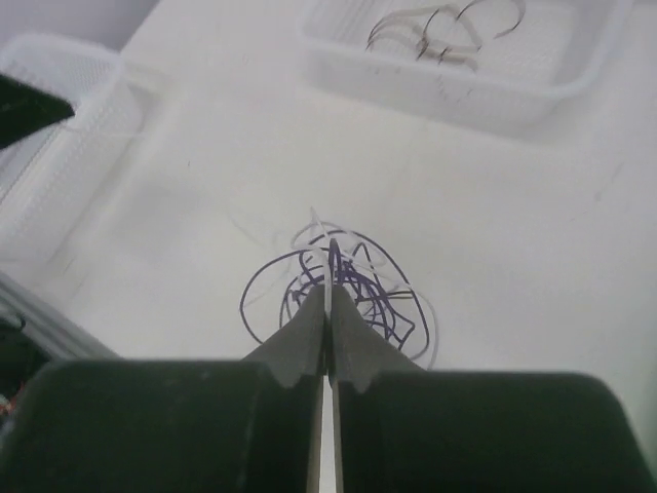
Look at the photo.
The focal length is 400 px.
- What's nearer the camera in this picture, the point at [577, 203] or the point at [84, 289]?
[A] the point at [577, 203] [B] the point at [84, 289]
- [A] the point at [577, 203]
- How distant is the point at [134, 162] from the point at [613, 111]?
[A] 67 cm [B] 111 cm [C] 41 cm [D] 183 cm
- [A] 67 cm
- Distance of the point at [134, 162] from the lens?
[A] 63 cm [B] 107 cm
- [A] 63 cm
